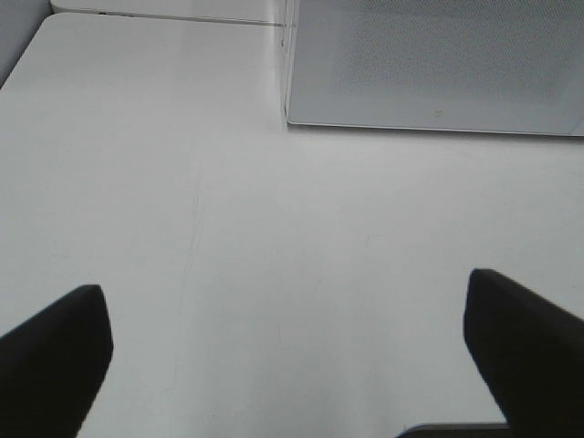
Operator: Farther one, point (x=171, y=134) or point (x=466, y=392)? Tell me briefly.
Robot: Of point (x=171, y=134) and point (x=466, y=392), the camera is farther from point (x=171, y=134).
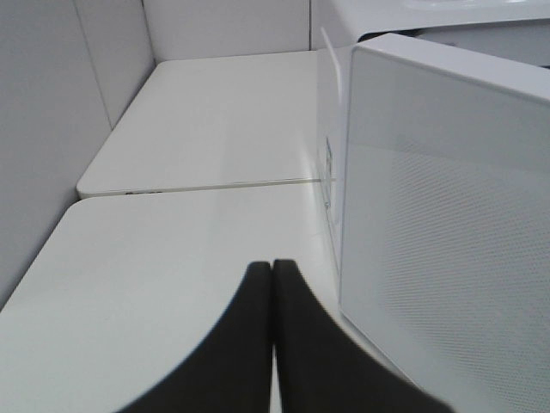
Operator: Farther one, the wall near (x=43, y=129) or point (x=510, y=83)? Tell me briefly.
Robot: Of the wall near (x=43, y=129) and point (x=510, y=83), the camera is farther from the wall near (x=43, y=129).
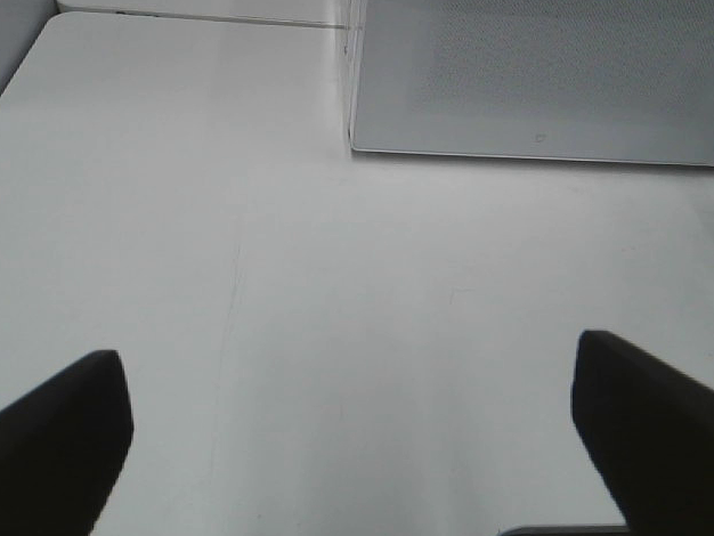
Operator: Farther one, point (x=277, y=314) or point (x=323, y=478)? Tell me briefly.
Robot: Of point (x=277, y=314) and point (x=323, y=478), the camera is farther from point (x=277, y=314).
